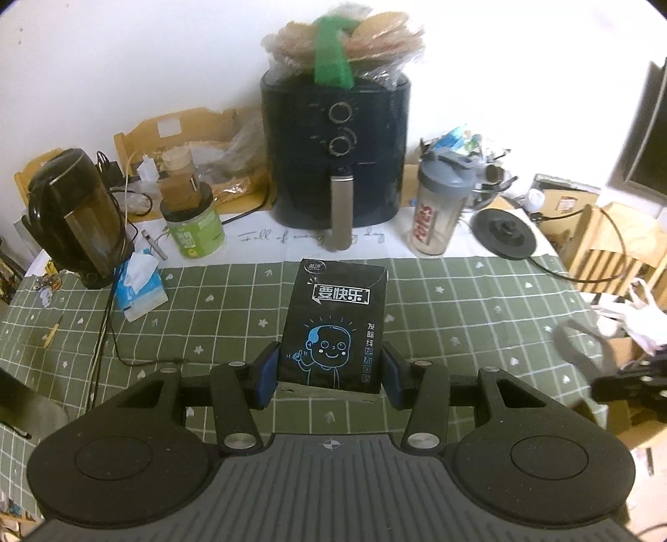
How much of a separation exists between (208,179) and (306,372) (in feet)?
2.000

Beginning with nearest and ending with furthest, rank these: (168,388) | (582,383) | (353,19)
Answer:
(168,388), (353,19), (582,383)

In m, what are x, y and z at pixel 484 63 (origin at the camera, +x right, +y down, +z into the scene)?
(0.389, -0.538, 0.575)

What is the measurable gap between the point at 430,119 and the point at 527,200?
36.7cm

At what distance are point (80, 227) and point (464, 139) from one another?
2.302 feet

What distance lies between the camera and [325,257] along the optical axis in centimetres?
52.0

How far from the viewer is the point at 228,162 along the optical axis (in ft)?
2.076

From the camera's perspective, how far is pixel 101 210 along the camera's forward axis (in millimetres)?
434

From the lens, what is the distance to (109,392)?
352mm

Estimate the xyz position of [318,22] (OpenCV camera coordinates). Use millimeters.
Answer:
(-15, -309, 283)

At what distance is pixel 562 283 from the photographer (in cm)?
47.7

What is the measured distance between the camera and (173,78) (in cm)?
60.1

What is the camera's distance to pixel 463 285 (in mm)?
478

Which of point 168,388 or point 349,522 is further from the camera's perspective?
point 168,388

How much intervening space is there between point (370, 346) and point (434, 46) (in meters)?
0.758

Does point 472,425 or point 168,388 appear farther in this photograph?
point 472,425

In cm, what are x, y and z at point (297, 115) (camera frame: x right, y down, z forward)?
(-4.7, -22.4, 38.8)

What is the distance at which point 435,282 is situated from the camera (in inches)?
19.05

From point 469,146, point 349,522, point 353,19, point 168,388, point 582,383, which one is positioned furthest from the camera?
point 469,146

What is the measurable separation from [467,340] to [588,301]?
43.4 cm

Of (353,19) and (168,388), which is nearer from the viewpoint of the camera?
(168,388)

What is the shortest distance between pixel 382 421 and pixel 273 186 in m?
0.409

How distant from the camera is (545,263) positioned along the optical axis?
50.8 centimetres
